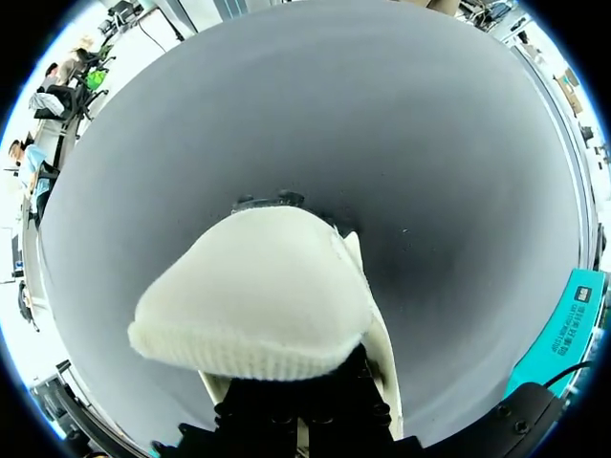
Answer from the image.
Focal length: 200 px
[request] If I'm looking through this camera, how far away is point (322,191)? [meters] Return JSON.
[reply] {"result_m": 0.137}
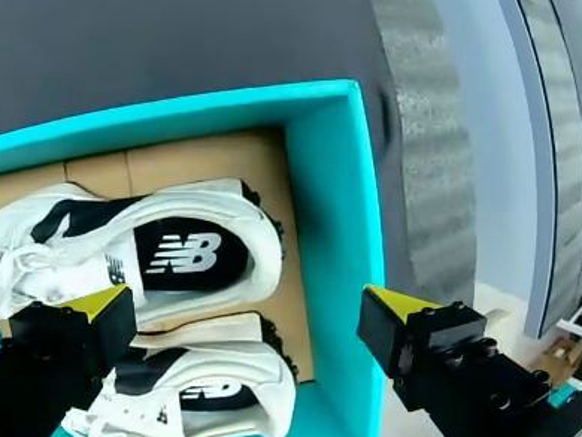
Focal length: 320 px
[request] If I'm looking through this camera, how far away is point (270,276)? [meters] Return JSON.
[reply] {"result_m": 0.172}
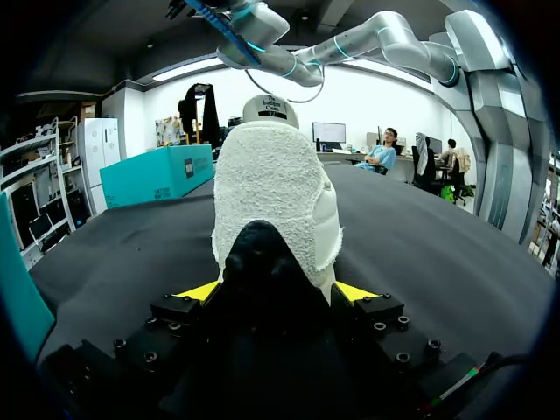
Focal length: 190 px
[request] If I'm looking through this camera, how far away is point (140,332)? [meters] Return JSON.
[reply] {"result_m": 0.044}
